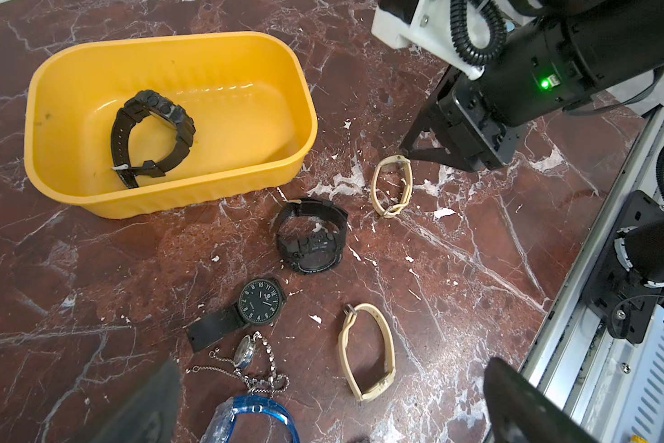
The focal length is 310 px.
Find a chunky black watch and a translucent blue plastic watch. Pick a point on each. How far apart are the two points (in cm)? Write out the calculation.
Chunky black watch: pixel (147, 104), depth: about 29.7 cm
Translucent blue plastic watch: pixel (250, 403), depth: about 23.8 cm
Gap in the image plane: about 26.3 cm
Depth gap = 29.7 - 23.8 = 5.9 cm
Total distance = sqrt(gap in the image plane^2 + depth gap^2) = sqrt(26.3^2 + 5.9^2) = 27.0 cm
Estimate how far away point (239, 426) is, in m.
0.255
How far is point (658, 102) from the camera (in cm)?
52.6
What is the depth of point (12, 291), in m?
0.263
